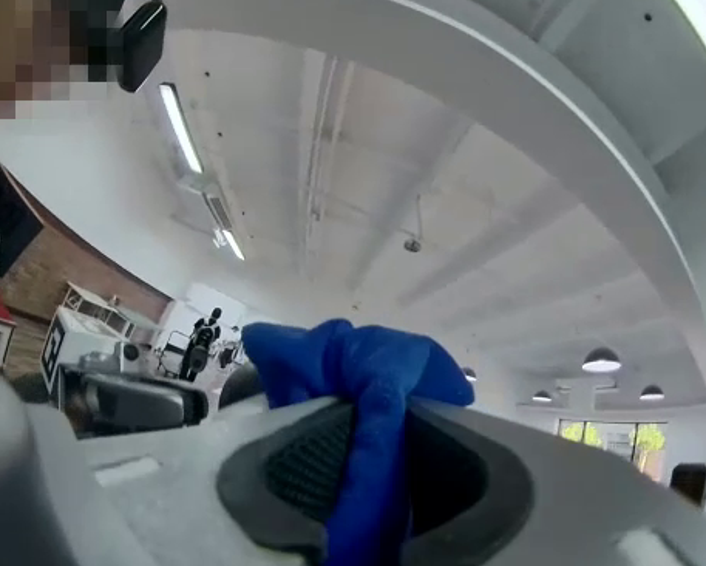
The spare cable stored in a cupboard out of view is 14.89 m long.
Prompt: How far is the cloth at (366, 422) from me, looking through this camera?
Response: Roughly 0.3 feet

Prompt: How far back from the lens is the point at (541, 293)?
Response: Roughly 9.6 feet

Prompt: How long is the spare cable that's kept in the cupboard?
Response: 14.89 m long

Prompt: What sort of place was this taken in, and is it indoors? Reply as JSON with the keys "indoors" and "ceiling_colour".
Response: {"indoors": true, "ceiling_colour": "white"}

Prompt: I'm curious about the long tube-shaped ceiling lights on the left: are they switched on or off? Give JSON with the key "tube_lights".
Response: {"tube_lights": "on"}

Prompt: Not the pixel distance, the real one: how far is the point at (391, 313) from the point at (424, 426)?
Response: Roughly 18.0 feet

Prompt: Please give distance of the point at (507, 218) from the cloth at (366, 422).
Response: Roughly 9.9 feet

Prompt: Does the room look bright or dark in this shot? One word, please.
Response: Bright

